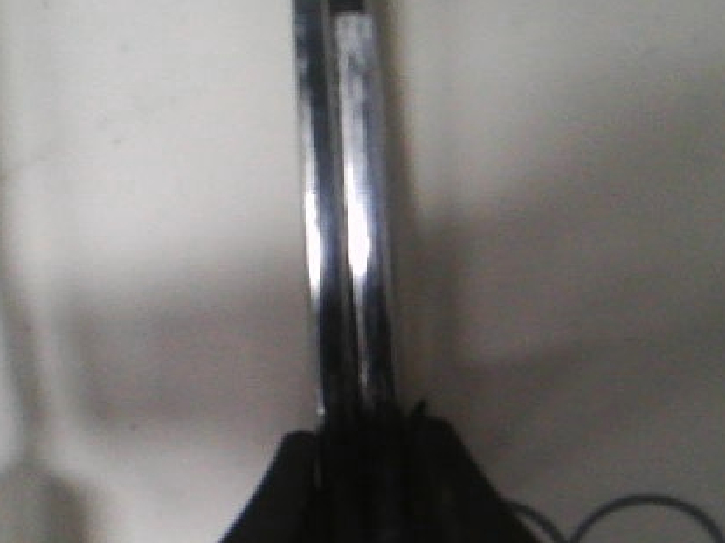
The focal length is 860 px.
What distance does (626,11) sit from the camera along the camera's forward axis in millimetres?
107

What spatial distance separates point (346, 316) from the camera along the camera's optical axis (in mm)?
111

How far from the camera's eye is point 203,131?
0.115 m

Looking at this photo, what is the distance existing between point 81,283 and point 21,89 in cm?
2.8

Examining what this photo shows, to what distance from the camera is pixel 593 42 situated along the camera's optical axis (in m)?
0.108

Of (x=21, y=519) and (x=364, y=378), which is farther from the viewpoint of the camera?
(x=21, y=519)

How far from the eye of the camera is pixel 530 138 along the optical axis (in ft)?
0.368

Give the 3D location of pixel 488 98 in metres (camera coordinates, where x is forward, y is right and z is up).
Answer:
(0.112, 0.016, 0.022)

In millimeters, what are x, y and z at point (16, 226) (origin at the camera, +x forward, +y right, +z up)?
(122, -49, 6)

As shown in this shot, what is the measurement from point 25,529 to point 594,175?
100mm

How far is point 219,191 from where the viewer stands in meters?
0.117

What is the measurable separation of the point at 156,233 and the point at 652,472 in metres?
0.077

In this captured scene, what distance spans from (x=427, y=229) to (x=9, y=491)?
0.249 ft

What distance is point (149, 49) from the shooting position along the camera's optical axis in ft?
0.377

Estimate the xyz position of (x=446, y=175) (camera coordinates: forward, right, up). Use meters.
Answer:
(0.114, 0.011, 0.013)

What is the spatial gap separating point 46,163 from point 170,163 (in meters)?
0.018

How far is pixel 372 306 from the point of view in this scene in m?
0.110

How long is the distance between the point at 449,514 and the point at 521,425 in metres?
0.035

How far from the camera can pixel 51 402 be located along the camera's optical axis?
0.129 m
